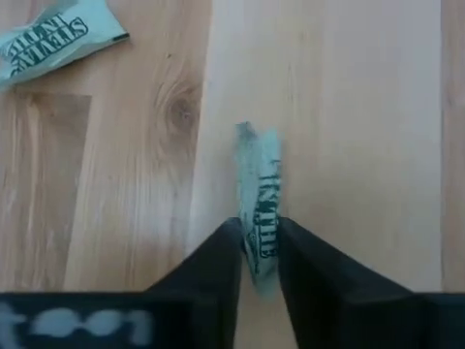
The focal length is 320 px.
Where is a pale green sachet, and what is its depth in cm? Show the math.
Position in the image: (257, 158)
Edges: (258, 135), (258, 291)
Apparent size = 291 - 135 = 156 px
True size: about 5.4 cm
Distance from the camera = focal length * true size / apparent size = 320 * 5.4 / 156 = 11.1 cm
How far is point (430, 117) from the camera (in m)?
0.112
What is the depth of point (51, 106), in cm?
12.3
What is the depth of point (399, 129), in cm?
11.2
